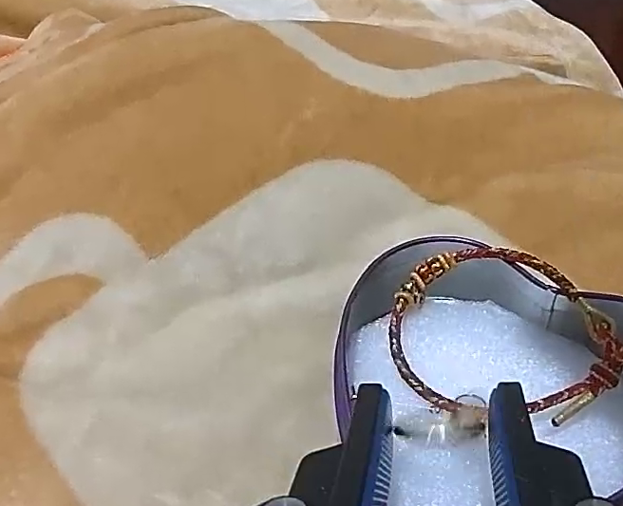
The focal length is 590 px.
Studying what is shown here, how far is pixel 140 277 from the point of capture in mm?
195

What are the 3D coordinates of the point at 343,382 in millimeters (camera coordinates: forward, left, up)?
(143, -7, -32)

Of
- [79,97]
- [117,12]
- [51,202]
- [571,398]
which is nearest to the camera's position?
[571,398]

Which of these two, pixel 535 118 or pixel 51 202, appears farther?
pixel 535 118

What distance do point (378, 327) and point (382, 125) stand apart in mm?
104

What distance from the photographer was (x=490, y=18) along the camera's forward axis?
0.482m

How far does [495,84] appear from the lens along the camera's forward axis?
268mm

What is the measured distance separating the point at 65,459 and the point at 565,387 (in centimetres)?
14.2

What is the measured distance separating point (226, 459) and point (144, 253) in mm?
78

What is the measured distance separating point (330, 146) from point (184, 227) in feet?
0.214

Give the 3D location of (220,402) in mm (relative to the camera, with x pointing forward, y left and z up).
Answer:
(169, 28, -44)

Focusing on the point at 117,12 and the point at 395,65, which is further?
the point at 117,12

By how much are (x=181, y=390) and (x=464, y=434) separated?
8.6 centimetres

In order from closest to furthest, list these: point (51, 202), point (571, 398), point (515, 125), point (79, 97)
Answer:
point (571, 398) < point (51, 202) < point (79, 97) < point (515, 125)

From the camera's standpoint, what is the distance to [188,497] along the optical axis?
149mm

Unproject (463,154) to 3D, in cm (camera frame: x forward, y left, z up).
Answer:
(23.4, -6.2, 4.1)

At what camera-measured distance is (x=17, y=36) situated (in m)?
0.379

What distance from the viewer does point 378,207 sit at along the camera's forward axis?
0.216m

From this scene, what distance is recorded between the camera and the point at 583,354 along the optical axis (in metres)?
0.146

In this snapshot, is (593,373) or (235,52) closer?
(593,373)

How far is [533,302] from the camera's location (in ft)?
0.522

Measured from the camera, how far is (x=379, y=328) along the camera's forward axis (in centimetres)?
16.3

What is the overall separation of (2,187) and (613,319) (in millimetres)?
220
